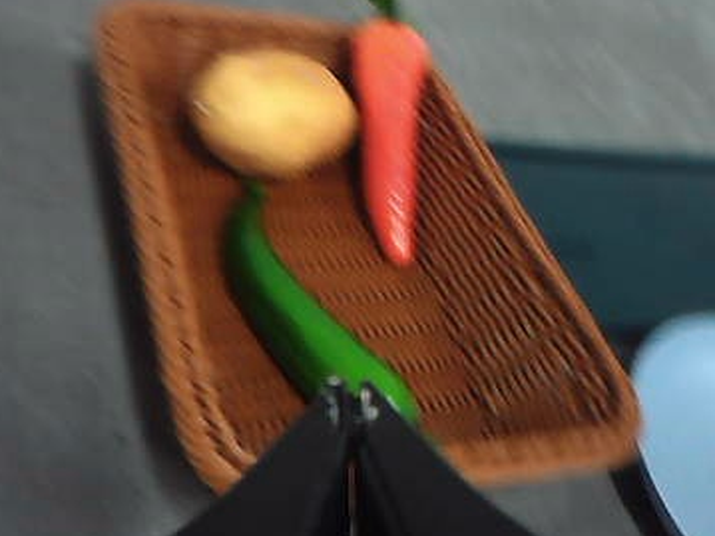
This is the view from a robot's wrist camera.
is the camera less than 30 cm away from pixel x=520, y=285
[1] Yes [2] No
[2] No
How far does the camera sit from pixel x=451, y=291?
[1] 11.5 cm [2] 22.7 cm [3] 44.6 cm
[3] 44.6 cm
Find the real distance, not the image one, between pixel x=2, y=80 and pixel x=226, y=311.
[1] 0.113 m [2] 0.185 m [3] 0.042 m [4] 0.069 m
[2] 0.185 m
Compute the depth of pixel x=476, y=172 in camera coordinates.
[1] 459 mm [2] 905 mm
[1] 459 mm
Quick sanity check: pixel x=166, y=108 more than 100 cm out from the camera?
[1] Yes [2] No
[2] No
